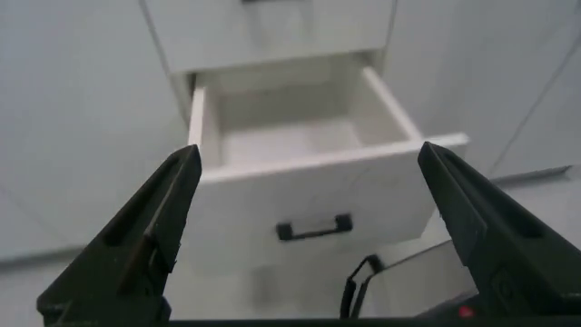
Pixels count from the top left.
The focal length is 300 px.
Operator: Determine whether pixel (563, 188) is located at a distance greater than 60 cm from the camera. Answer yes or no.
Robot: yes
Operator: Say the depth of the drawer @ (300, 144). (Unit: centimetres) Just the number.
Robot: 59.0
Operator: Depth of pixel (362, 213) from the viewer? (Unit: centimetres) Just the number.
Robot: 38.5
Operator: Roughly how far is pixel (137, 62) from the drawer @ (300, 144) in the actual scene? (Unit: centimetres) Just the number.
Robot: 31.0
Operator: Which is closer to where the photo was taken from, pixel (137, 62) or pixel (567, 143)?
Robot: pixel (137, 62)
Operator: Need to know the nearer one: pixel (303, 246) or pixel (433, 52).
Robot: pixel (303, 246)
Operator: Judging from the image, how far is pixel (362, 213) from pixel (303, 246)? (Unit: centimetres) Just the number.
Robot: 9.7
